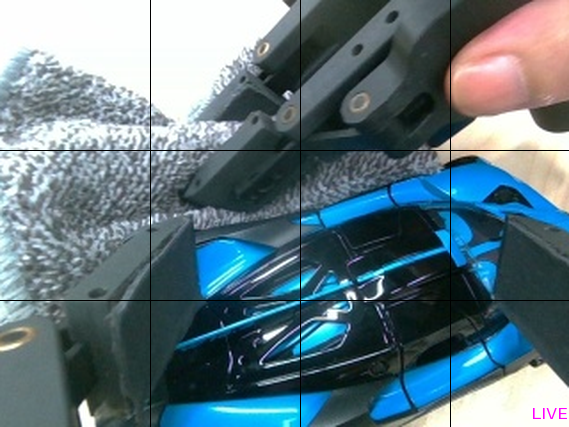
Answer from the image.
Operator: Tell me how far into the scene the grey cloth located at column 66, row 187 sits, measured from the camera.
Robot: 10.4cm
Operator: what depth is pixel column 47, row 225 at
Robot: 10.2cm
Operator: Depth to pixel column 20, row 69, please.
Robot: 10.8cm
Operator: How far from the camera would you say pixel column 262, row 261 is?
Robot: 10.0cm
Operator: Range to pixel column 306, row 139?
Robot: 9.9cm
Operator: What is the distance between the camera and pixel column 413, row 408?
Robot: 9.2cm
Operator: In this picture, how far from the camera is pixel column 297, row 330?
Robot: 9.5cm
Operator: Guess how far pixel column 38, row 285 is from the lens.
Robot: 10.2cm
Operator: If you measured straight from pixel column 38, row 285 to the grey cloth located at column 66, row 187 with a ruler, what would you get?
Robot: 2.6cm
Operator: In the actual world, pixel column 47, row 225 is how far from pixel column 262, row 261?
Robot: 5.6cm
